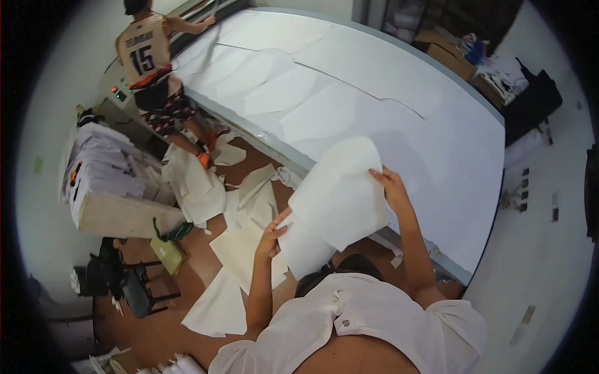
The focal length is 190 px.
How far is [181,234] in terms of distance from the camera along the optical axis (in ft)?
4.692

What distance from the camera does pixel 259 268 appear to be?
1.499 ft

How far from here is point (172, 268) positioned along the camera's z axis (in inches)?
54.00

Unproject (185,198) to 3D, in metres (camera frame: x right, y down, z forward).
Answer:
(-1.063, 0.041, 1.401)

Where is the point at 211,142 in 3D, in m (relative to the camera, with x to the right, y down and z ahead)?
(-0.901, -0.478, 1.561)

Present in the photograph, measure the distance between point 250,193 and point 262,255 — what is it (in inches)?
39.64

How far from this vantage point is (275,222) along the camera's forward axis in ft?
1.599

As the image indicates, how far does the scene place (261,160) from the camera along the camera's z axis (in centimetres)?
153.0

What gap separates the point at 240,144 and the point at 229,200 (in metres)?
0.492

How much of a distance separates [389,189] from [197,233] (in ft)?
5.212

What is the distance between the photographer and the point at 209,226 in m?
1.447

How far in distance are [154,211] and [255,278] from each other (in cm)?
142.6

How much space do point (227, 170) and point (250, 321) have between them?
1360mm

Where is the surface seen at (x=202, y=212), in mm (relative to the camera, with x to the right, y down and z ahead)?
(-885, 154, 1411)

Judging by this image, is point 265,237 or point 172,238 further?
point 172,238

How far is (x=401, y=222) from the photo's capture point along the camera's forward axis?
40.1 cm

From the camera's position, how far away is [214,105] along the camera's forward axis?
34.10 inches

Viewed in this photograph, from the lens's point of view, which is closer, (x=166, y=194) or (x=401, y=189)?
(x=401, y=189)

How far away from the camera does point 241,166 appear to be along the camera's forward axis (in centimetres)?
152.4

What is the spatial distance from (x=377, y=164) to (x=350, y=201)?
0.348ft

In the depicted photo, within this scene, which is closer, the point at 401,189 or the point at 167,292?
the point at 401,189
